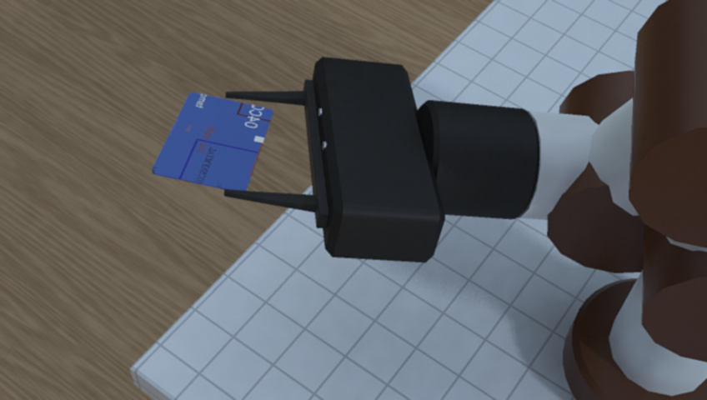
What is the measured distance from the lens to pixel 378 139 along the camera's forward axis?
1.771 ft

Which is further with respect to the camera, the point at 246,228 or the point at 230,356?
the point at 246,228

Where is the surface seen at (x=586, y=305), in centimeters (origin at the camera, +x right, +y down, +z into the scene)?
(16.2, 7.3, 63.7)

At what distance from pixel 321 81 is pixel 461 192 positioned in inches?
4.60

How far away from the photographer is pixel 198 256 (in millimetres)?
1642

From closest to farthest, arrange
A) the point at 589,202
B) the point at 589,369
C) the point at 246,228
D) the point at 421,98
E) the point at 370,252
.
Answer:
1. the point at 370,252
2. the point at 589,202
3. the point at 589,369
4. the point at 421,98
5. the point at 246,228

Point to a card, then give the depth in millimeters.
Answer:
(214, 142), 541 millimeters

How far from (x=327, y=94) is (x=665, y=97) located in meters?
0.219

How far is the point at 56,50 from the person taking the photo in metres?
1.936

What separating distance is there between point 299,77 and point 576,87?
53.36 inches

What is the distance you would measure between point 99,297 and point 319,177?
3.770 feet

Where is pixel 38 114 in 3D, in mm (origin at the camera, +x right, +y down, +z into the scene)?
(-626, -170, 1825)

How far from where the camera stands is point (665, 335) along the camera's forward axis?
1.701 ft

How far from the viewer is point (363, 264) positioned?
68.9 cm

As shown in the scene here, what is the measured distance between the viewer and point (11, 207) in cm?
168.6

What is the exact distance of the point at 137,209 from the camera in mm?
1697

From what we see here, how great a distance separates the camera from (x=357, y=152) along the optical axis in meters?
0.526

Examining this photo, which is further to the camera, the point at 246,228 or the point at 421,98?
the point at 246,228
